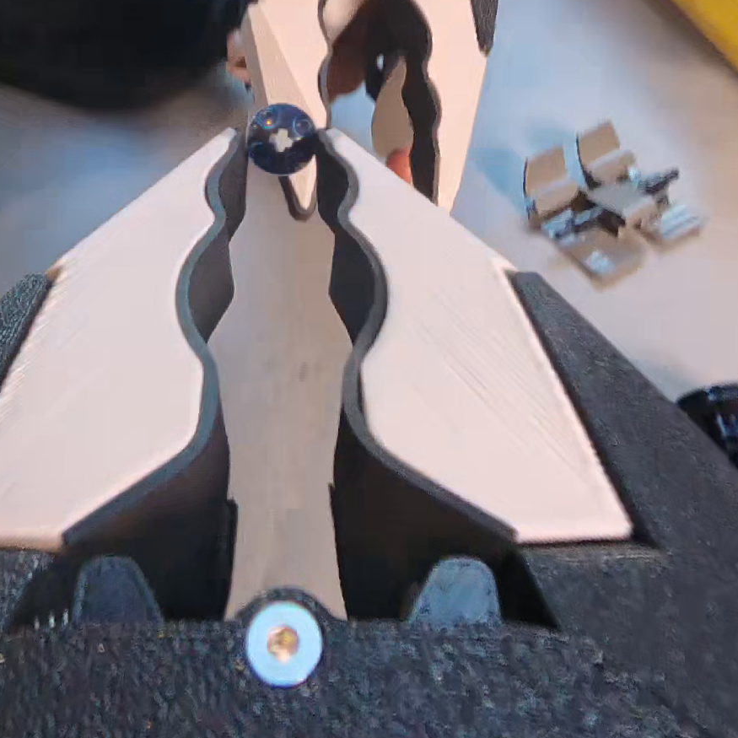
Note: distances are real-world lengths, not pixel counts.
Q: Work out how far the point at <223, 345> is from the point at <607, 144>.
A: ~18.4 cm.
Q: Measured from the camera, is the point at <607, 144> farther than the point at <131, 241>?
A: Yes.
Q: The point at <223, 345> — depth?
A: ~26.0 cm.
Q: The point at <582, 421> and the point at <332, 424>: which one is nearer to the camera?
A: The point at <582, 421>.
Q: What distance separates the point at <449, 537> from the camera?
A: ~7.4 cm.
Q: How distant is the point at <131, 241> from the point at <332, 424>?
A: ~15.4 cm.
